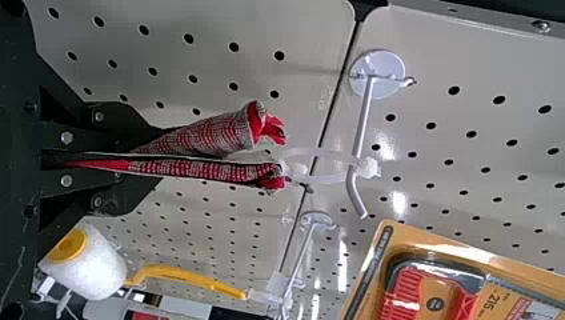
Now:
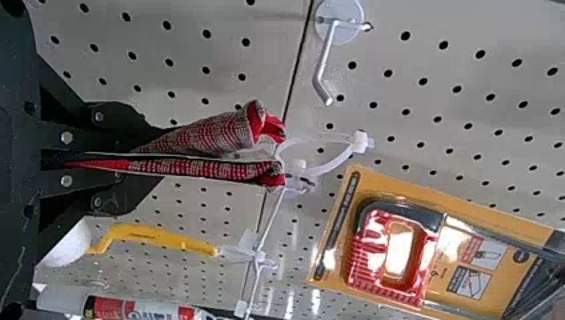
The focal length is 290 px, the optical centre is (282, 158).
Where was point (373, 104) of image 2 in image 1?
[412, 154]
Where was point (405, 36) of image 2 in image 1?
[454, 91]
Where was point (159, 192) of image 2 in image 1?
[189, 218]
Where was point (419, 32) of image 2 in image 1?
[469, 87]
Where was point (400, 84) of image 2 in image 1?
[445, 137]
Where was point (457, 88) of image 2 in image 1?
[512, 142]
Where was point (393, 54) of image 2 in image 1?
[440, 108]
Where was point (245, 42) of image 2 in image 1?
[274, 94]
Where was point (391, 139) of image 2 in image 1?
[430, 186]
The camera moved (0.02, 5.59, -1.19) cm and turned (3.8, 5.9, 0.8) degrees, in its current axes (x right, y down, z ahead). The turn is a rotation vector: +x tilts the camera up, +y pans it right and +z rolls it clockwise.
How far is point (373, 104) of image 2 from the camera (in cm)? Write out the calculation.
In image 1: (412, 154)
Lens distortion: small
Corrected for the turn = (412, 154) rotated by (-3.8, -5.9, -0.8) degrees = (378, 171)
Shift in y = 171 - 104 = 67 px
Pixels from centre = 171 - 158 = 13 px
Depth = (focal length · move down - pixels from centre · move ahead) / shift = (290 · 5.59 - 13 · (-1.19)) / 67 = (1621.1 - (-15.47)) / 67 = 1636.57 / 67 = 24.4 cm
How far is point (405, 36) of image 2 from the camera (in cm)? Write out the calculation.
In image 1: (454, 91)
Lens distortion: small
Corrected for the turn = (454, 91) rotated by (-3.8, -5.9, -0.8) degrees = (413, 112)
Shift in y = 112 - 36 = 76 px
Pixels from centre = 112 - 158 = -46 px
Depth = (focal length · move down - pixels from centre · move ahead) / shift = (290 · 5.59 - (-46) · (-1.19)) / 76 = (1621.1 - 54.74) / 76 = 1566.36 / 76 = 20.6 cm
